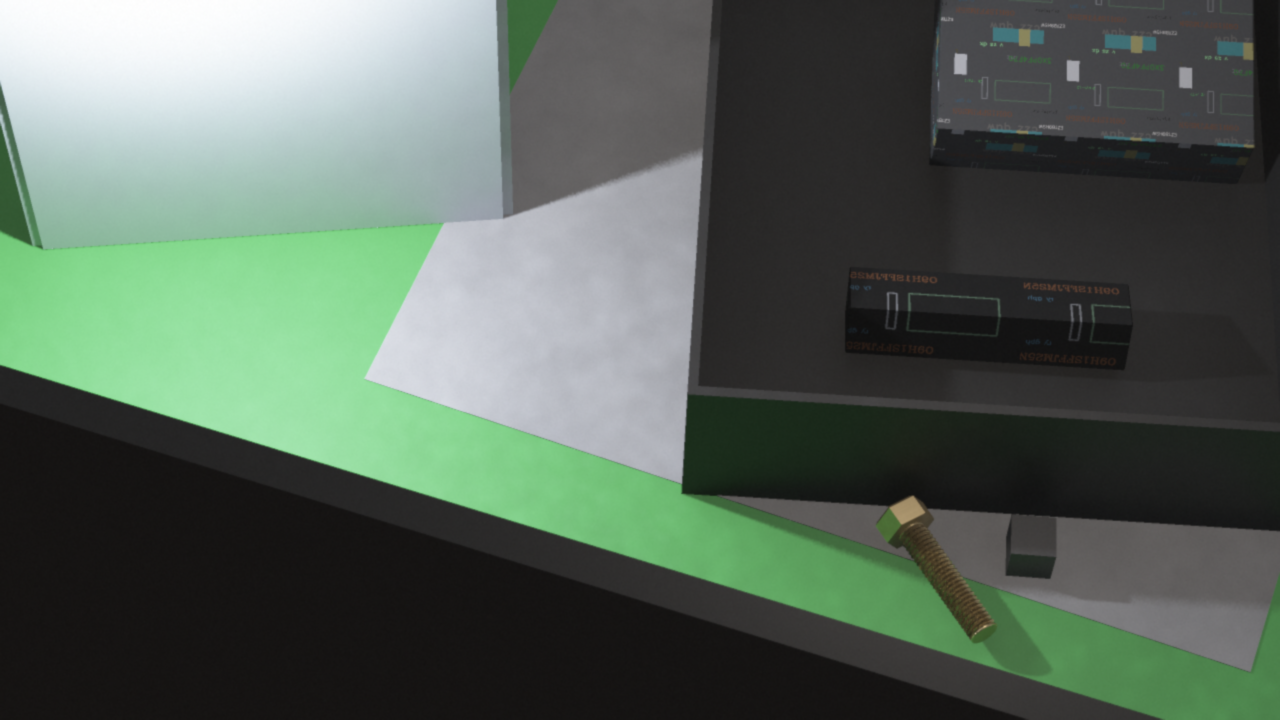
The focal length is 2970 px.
For this image, determine the depth of point (232, 26).
a) 1.86 m
b) 1.24 m
c) 2.78 m
-> a)
For this image, determine the depth of the cube at (1031, 546).
a) 0.92 m
b) 1.89 m
-> b)
For this image, determine the depth of the bolt at (935, 565).
a) 4.03 m
b) 1.88 m
c) 18.40 m
d) 8.61 m
-> b)
For this image, determine the depth of the box at (988, 318).
a) 1.14 m
b) 1.96 m
-> b)
